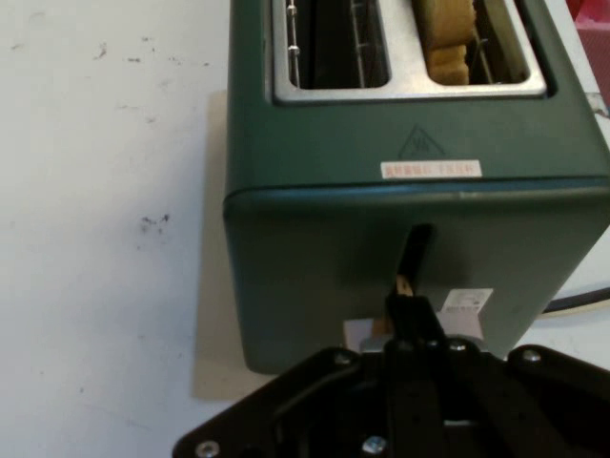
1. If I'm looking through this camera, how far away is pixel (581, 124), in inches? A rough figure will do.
It's 8 inches away.
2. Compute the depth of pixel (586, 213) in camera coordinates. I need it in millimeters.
184 millimeters from the camera.
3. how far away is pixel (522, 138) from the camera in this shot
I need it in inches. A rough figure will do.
About 7 inches.
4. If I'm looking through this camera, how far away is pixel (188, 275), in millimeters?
Its depth is about 353 millimeters.
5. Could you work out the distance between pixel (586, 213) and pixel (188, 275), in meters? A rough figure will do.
approx 0.24 meters
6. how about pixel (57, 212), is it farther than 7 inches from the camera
yes
